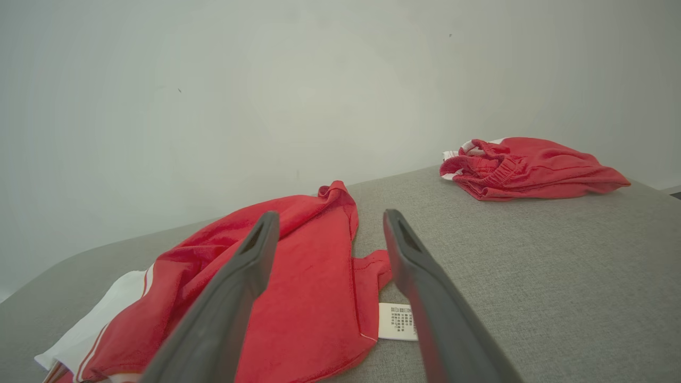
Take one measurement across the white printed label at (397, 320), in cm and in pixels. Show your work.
True span: about 2.9 cm
Edges: (397, 339), (398, 304)
Apparent span = sqrt((398 - 397)^2 + (339 - 304)^2) = 35 px
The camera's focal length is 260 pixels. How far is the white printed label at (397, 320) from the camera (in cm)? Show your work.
Distance from the camera = focal length * true span / apparent span = 260 * 2.9 / 35 = 21.5 cm
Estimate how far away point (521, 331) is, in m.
0.181
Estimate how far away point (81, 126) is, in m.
0.580
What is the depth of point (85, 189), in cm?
64.3
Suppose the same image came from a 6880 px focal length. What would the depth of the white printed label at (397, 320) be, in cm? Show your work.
Distance from the camera = focal length * true span / apparent span = 6880 * 2.9 / 35 = 570.1 cm
